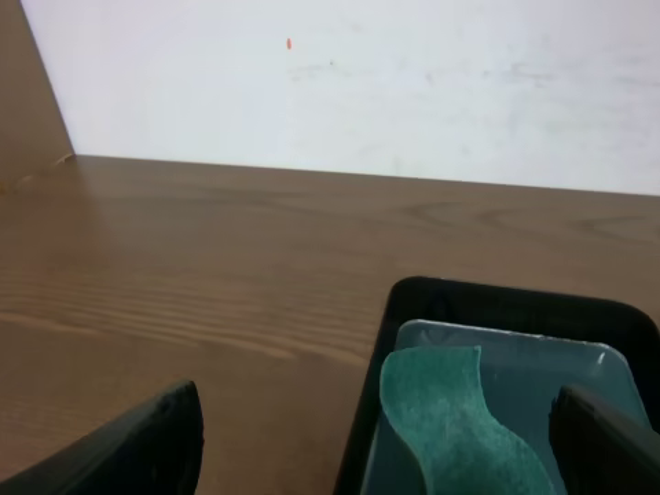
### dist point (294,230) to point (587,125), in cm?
37.3 cm

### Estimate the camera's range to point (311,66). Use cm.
55.3 cm

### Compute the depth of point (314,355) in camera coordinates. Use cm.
33.4 cm

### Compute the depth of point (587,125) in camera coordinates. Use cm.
51.0 cm

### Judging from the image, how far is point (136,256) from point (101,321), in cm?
9.6 cm

